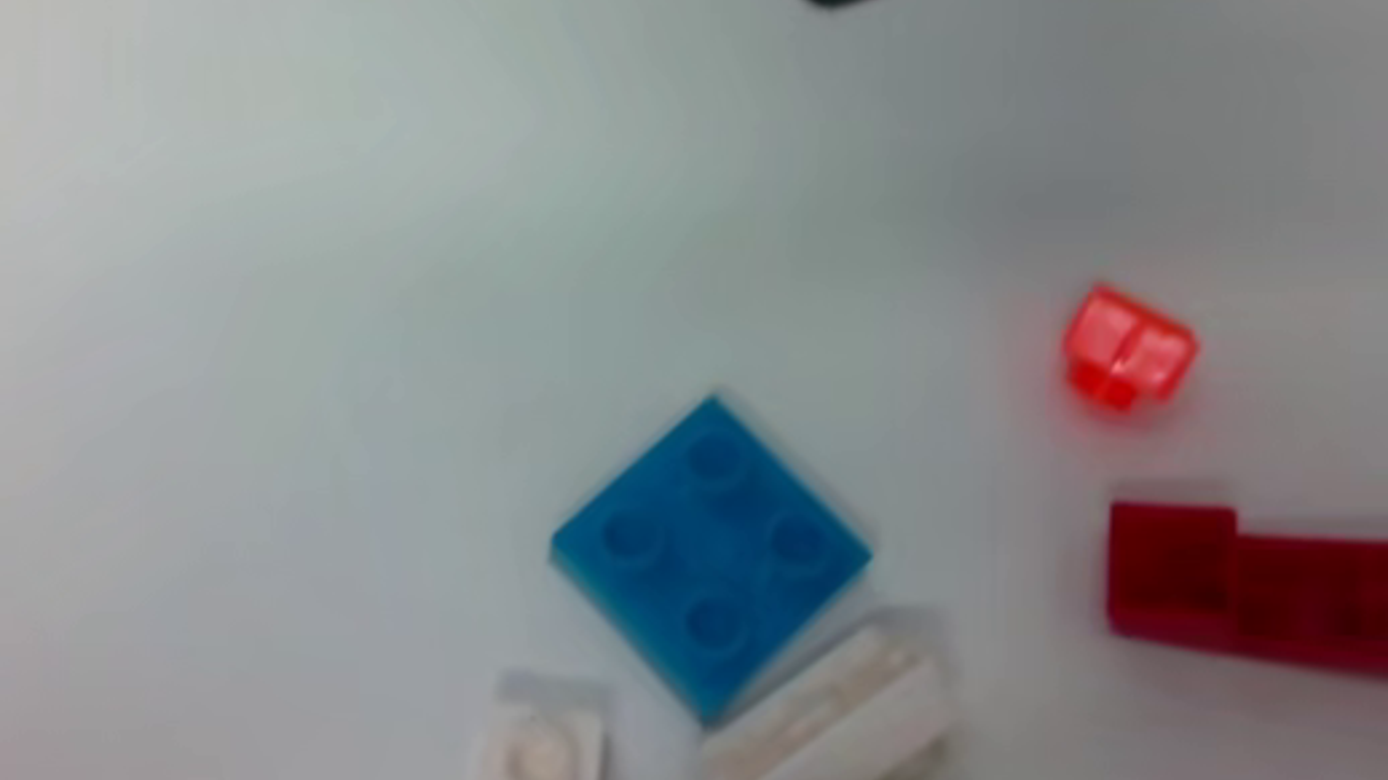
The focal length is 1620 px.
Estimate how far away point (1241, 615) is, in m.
0.213
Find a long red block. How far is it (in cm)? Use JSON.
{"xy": [1247, 582], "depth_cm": 21.5}
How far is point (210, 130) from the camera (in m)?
0.259
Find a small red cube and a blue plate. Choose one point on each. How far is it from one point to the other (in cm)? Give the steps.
Small red cube: at (1126, 341), depth ≈ 22.7 cm
Blue plate: at (711, 550), depth ≈ 21.7 cm
Difference across the image ≈ 6.5 cm
Depth difference = 22.7 − 21.7 = 1.0 cm
Straight-line distance = √(difference across the image² + depth difference²) = √(6.5² + 1.0²) = 6.6 cm
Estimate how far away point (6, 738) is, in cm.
21.7
